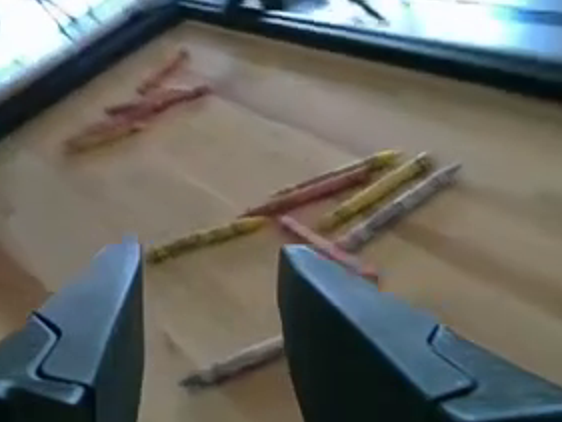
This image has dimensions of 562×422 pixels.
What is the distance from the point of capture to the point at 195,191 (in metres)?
0.495

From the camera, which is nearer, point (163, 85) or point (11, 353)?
point (11, 353)

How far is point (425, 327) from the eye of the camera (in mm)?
81

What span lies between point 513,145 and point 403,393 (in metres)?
0.379

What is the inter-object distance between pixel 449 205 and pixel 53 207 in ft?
1.078

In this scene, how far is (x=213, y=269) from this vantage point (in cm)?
42.1

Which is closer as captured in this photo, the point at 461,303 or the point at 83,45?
the point at 461,303

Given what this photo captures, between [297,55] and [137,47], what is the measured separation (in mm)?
250

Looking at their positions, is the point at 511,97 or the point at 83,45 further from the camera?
the point at 83,45

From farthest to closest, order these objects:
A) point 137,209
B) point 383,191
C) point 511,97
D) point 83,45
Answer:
point 83,45 > point 137,209 > point 511,97 > point 383,191

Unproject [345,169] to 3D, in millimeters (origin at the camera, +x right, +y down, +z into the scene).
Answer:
(40, -29, 444)

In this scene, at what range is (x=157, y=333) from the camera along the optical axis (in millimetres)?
395

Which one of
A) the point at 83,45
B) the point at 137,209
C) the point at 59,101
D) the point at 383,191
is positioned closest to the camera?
the point at 383,191

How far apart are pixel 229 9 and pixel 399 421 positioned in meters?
0.670

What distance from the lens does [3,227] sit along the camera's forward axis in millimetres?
548

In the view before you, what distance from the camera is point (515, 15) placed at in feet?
7.337

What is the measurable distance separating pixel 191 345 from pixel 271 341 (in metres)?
0.052

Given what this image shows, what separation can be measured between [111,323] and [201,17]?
724mm

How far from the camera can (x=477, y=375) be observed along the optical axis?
0.071m

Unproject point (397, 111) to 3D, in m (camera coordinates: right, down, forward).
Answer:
(0.081, -0.073, 0.488)

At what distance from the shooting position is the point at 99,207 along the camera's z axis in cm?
52.1

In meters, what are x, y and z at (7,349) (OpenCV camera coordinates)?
(-0.029, 0.015, 0.065)

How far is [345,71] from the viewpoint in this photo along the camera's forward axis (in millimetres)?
556
